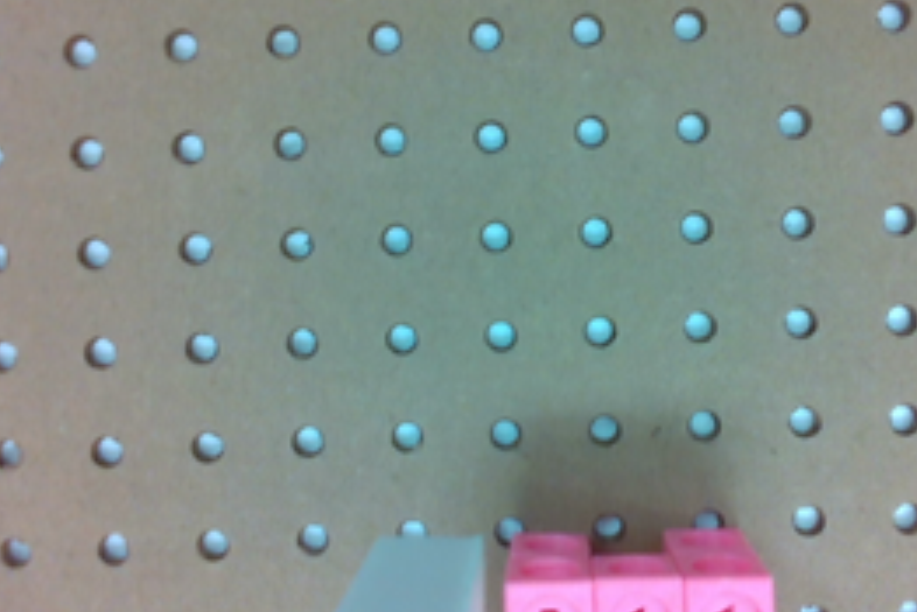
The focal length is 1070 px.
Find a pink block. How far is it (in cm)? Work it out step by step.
Pixel: (729, 582)
Endpoints: (688, 599), (771, 592)
Apparent span = √((771 − 688)² + (599 − 592)²) = 83 px
Actual span ≈ 1.8 cm
Distance from the camera = focal length × actual span ÷ apparent span = 1070 × 1.8 ÷ 83 = 23.2 cm
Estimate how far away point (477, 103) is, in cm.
26.9
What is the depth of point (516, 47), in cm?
26.8
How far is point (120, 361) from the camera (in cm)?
27.3
